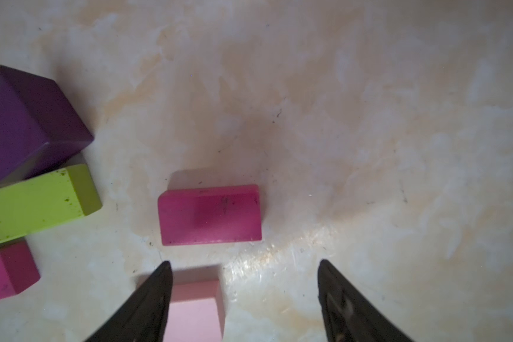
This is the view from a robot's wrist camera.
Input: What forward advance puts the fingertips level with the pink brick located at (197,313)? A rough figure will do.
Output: 0.01 m
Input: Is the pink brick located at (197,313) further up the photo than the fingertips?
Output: no
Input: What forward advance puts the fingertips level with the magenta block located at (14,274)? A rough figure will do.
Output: 0.02 m
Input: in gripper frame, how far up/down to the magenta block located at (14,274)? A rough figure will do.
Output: 0.03 m down
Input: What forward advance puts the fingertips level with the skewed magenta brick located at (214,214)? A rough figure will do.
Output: 0.03 m
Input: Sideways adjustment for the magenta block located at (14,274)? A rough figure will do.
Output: 0.15 m to the left
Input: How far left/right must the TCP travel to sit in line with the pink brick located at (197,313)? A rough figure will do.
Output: 0.03 m to the left
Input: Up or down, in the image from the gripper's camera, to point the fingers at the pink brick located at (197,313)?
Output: down
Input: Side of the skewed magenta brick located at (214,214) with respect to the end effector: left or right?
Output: left
